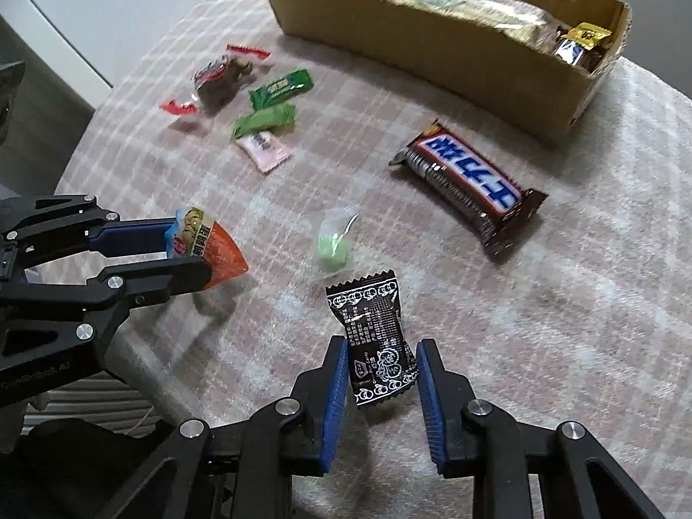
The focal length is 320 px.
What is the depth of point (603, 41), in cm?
14.3
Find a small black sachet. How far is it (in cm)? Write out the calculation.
Location: (377, 345)
Edge pixels: (359, 278), (391, 397)
Size in pixels = sqrt((391 - 359)^2 + (397 - 278)^2) = 123 px
Physical size ≈ 4.8 cm
Distance from the camera = focal length * physical size / size in pixels = 320 * 4.8 / 123 = 12.5 cm
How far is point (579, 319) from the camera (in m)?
0.13
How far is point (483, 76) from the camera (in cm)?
14.4
